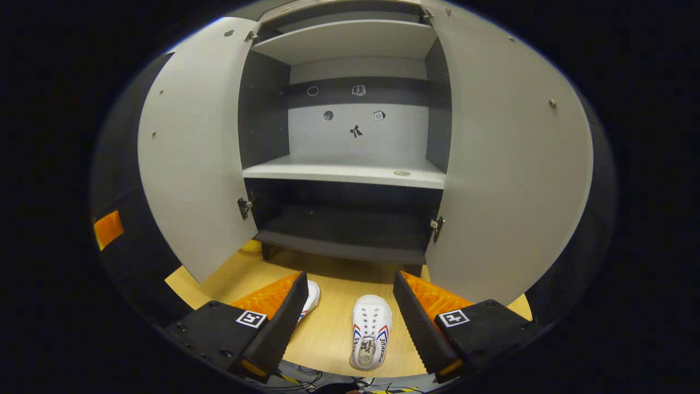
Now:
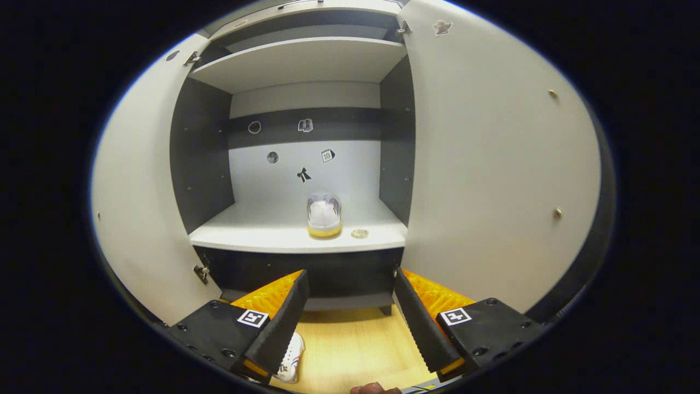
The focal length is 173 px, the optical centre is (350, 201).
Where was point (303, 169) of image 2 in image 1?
[355, 126]
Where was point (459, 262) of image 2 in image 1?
[489, 187]
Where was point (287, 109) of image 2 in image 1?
[342, 77]
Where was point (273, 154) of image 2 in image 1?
[329, 113]
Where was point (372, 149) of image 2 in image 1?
[420, 112]
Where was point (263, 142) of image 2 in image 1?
[320, 103]
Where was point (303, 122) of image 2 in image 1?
[357, 88]
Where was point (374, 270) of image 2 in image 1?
[413, 227]
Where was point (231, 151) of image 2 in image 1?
[290, 110]
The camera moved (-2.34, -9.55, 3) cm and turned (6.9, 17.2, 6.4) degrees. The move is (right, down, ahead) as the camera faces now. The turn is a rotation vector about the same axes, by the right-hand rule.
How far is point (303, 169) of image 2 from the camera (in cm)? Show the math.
Match in image 1: (355, 126)
Lens distortion: too large to triangulate
Estimated depth ≈ 51.3 cm
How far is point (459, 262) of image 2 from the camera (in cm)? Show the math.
Match in image 1: (489, 187)
Lens distortion: too large to triangulate
Estimated depth ≈ 16.6 cm
